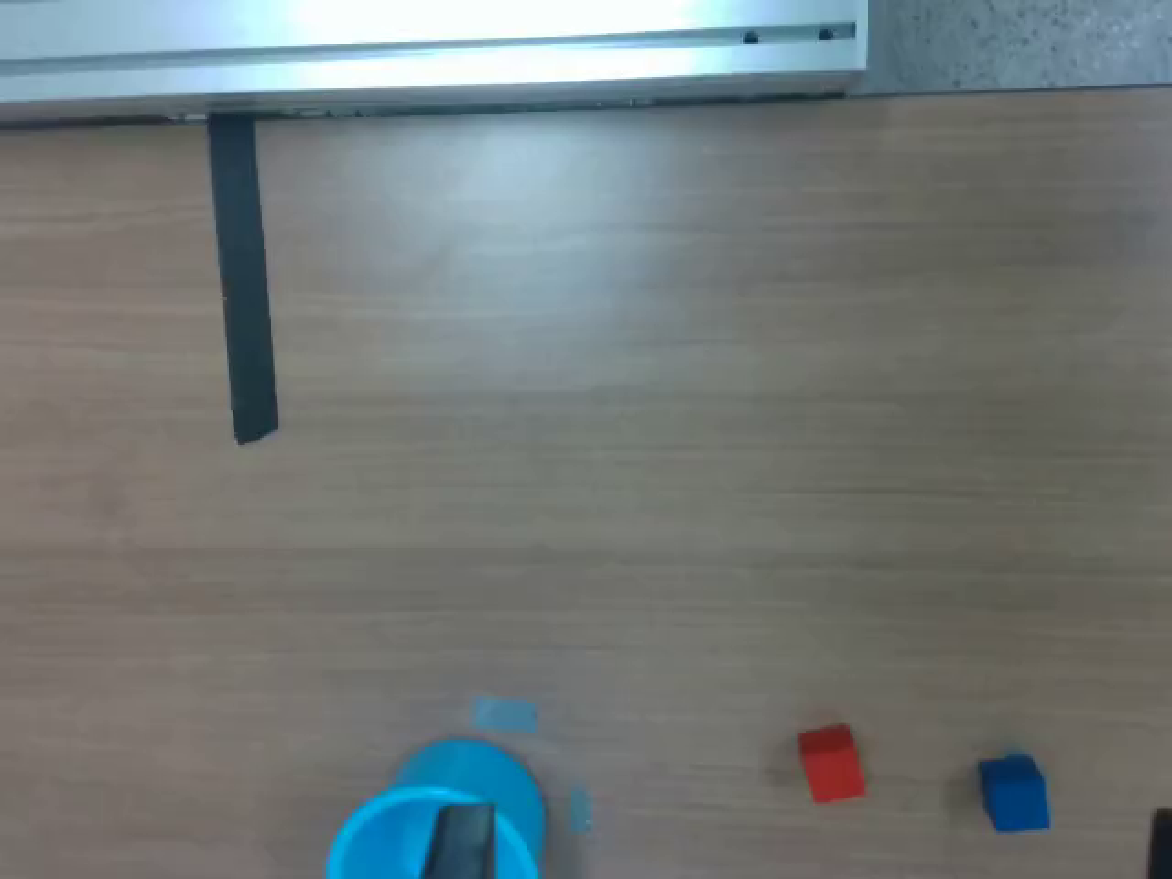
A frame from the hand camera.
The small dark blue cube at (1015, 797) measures 28 mm across.
